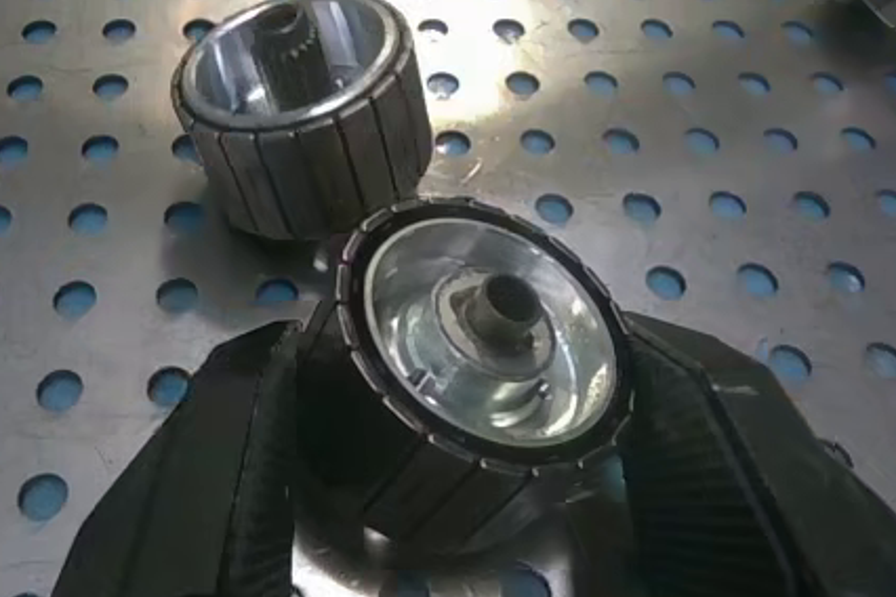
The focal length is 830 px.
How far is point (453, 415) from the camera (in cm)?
9.0
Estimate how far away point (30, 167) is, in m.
0.144
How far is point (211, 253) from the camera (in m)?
0.134
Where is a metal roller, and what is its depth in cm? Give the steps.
Pixel: (301, 97)
Endpoints: (201, 151), (418, 79)
Size in the image = √((418 − 201)² + (151 − 79)²) = 229 px
Real size ≈ 3.4 cm
Depth = focal length × real size / size in the image = 830 × 3.4 / 229 = 12.3 cm
